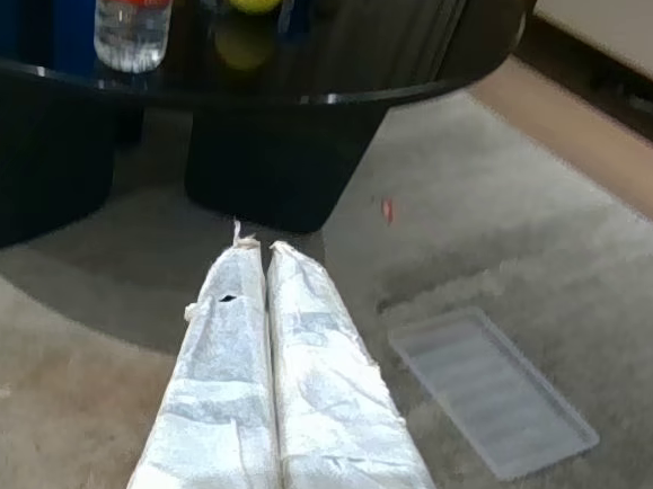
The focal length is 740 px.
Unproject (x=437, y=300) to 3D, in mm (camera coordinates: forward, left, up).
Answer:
(1221, -170, -92)

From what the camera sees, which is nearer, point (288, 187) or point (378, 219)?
point (288, 187)

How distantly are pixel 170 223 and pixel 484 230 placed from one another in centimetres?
58.4

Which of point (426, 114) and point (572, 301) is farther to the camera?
point (426, 114)

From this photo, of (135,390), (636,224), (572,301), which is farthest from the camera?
(636,224)

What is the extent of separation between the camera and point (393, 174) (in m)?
1.491

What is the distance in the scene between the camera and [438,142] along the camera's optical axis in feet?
5.396

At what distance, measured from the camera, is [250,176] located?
1183 mm

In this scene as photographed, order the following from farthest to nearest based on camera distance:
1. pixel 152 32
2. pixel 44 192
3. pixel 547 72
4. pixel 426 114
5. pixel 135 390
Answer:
1. pixel 547 72
2. pixel 426 114
3. pixel 44 192
4. pixel 135 390
5. pixel 152 32

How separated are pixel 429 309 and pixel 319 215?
23.0cm

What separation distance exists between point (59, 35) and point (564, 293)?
959 mm

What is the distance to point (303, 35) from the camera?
80.5cm

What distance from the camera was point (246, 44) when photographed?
752 mm

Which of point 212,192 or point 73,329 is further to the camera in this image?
point 212,192

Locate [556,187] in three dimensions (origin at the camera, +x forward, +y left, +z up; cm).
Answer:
(161.4, -45.6, 11.1)

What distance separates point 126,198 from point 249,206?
8.23 inches

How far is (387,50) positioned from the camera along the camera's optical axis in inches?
32.30

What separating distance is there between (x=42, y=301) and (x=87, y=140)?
0.241m

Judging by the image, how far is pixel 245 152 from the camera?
3.789ft

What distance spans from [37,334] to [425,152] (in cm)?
93.4

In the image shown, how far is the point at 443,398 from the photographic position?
1052mm

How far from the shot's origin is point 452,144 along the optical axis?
65.05 inches

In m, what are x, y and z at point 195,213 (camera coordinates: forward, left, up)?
(1.232, 0.225, 0.052)
